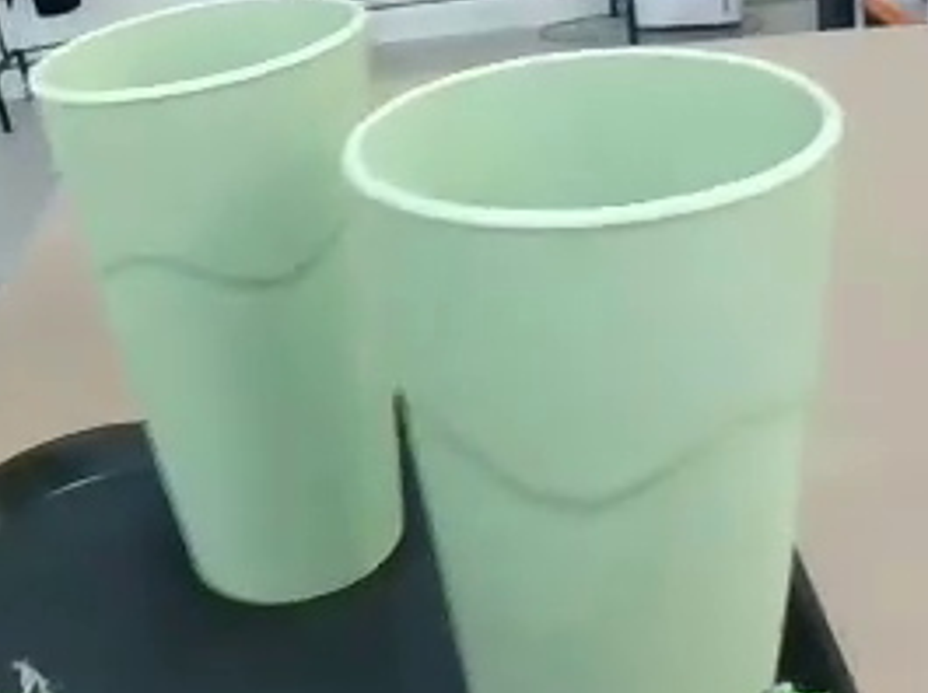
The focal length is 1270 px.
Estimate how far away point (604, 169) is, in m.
0.261
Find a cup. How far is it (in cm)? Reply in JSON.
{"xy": [194, 120], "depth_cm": 27.9}
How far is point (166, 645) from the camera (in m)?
0.351
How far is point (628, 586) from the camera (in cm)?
22.1
